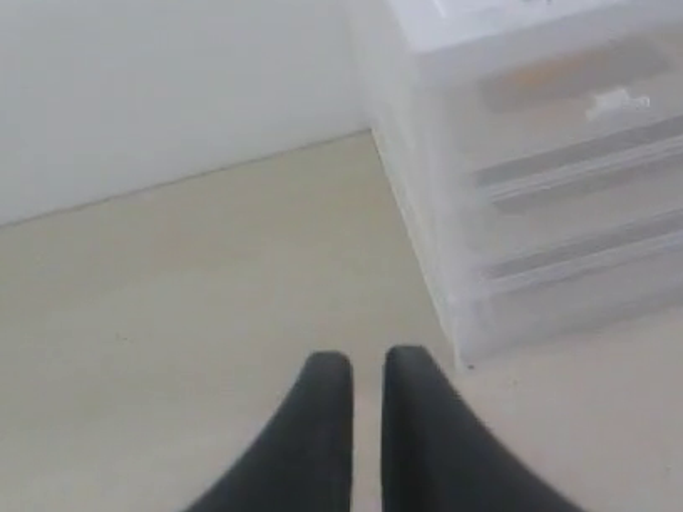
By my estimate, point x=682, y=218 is 452 millimetres from the camera.
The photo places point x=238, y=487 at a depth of 80 millimetres.
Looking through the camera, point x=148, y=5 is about 556 millimetres away.
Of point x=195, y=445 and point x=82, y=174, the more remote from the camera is point x=82, y=174.
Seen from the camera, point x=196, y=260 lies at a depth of 622 millimetres.
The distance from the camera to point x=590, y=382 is 488 millimetres.
